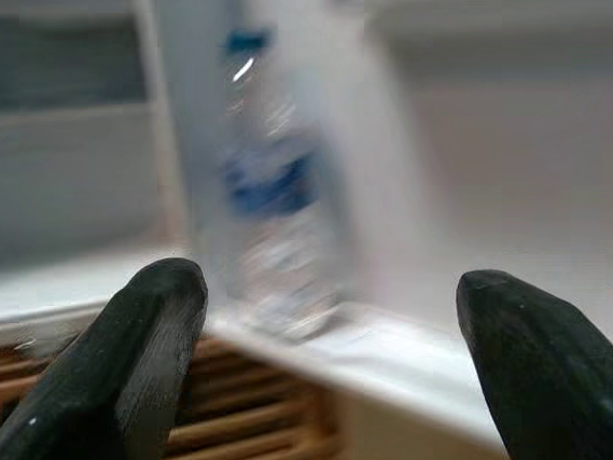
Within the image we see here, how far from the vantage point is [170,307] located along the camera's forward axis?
0.250 ft

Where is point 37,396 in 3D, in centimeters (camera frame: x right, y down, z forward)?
(-3.6, 2.2, 5.7)

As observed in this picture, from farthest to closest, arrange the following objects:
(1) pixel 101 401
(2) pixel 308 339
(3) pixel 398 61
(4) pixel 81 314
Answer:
(4) pixel 81 314, (2) pixel 308 339, (3) pixel 398 61, (1) pixel 101 401

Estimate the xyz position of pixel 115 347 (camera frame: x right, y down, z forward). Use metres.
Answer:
(-0.028, 0.017, 0.063)

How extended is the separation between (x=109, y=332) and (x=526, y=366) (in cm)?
6.7

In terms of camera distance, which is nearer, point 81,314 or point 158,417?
point 158,417

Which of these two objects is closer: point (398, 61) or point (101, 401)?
point (101, 401)

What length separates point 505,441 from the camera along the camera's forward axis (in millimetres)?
78

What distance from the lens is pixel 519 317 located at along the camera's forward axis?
7.5 centimetres

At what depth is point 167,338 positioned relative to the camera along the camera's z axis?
7.4 cm

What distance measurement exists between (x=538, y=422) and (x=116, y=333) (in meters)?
0.068

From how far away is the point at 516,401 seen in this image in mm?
76

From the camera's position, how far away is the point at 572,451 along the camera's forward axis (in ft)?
0.204

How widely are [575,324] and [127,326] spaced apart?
70mm

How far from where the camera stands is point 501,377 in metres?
0.081

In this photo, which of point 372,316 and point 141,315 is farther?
point 372,316

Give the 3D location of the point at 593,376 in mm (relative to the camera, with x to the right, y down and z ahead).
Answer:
(40, 20, 61)

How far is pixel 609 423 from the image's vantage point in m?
0.056

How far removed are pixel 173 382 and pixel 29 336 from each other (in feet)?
1.561

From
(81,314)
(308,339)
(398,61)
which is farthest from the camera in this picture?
(81,314)

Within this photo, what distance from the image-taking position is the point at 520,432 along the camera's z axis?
74 millimetres

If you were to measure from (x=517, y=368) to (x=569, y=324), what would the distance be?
12 millimetres
